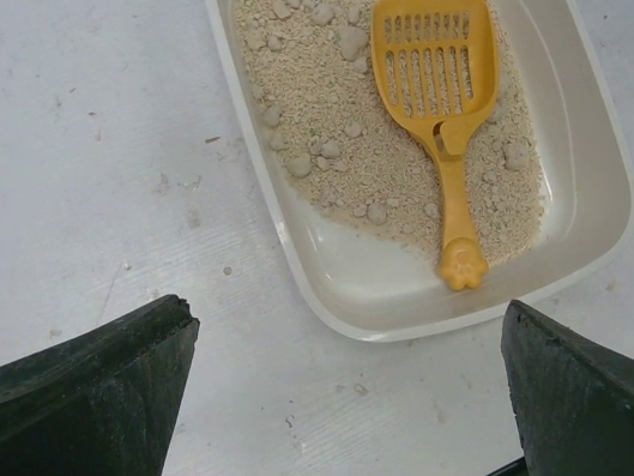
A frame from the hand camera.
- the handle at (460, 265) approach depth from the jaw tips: 173 millimeters.
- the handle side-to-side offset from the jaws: 83 millimeters to the right.
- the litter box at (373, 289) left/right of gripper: Right.
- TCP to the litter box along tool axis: 164 millimeters.
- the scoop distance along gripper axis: 338 millimeters.
